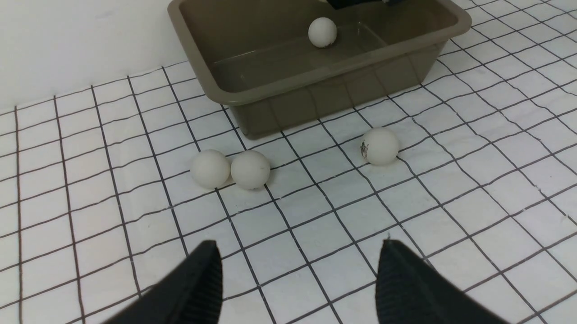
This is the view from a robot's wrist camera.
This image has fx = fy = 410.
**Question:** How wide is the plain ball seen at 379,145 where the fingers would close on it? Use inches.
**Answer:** 1.5 inches

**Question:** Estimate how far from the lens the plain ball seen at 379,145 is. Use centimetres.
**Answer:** 42.0 centimetres

